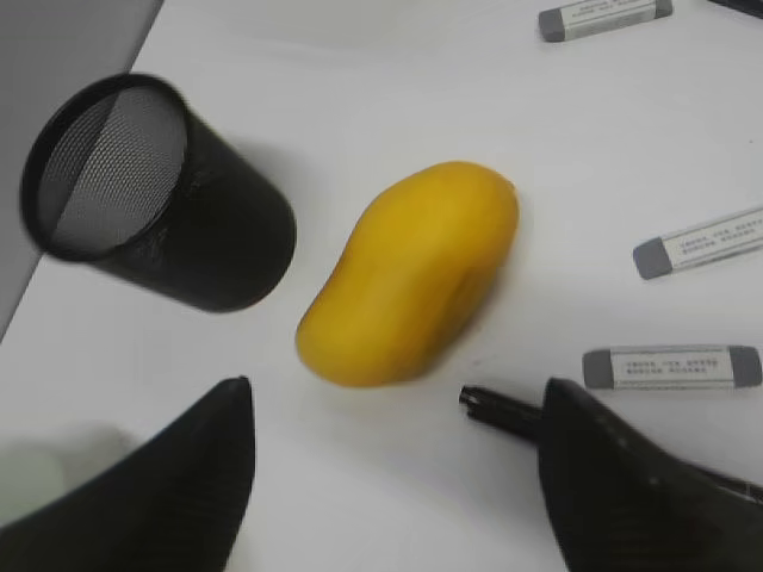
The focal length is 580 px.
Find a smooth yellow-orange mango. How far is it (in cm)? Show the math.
Position in the image: (425, 253)
Endpoints: (348, 385), (476, 164)
Apparent span = √((476 − 348)² + (385 − 164)²) = 255 px
Real span ≈ 10.7 cm
Distance = focal length × real span ÷ apparent span = 580 × 10.7 ÷ 255 = 24.3 cm
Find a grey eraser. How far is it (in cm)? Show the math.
Position in the image: (650, 256)
Endpoints: (645, 243), (657, 275)
Apparent span = √((657 − 645)² + (275 − 243)²) = 34 px
Real span ≈ 1.5 cm
Distance = focal length × real span ÷ apparent span = 580 × 1.5 ÷ 34 = 25.6 cm
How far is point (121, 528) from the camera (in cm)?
6.9
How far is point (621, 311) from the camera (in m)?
0.25
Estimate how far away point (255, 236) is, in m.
0.28
